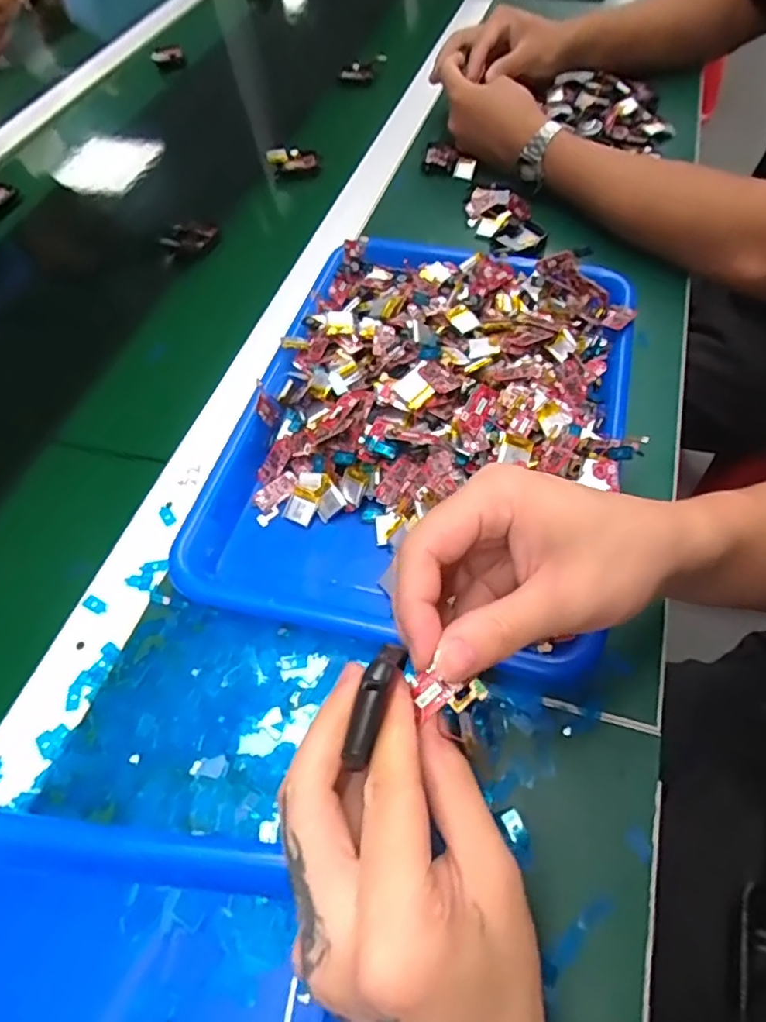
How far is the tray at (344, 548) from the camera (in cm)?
40.9
